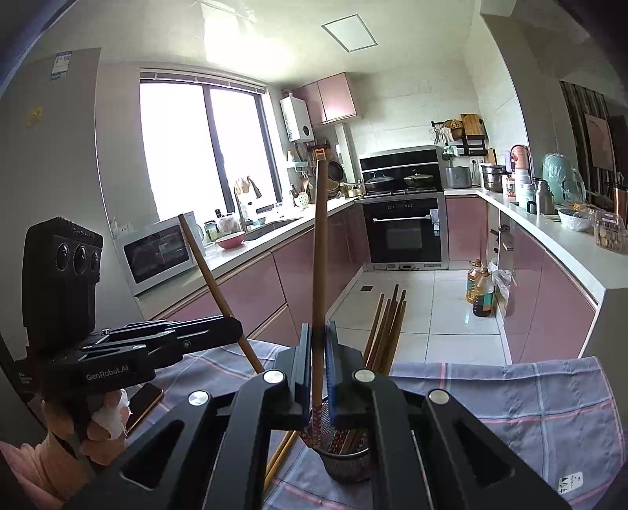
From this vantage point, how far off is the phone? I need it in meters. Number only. 0.4
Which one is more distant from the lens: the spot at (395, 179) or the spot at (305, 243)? spot at (395, 179)
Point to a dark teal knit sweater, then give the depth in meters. Not found
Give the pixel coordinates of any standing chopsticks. (387, 329)
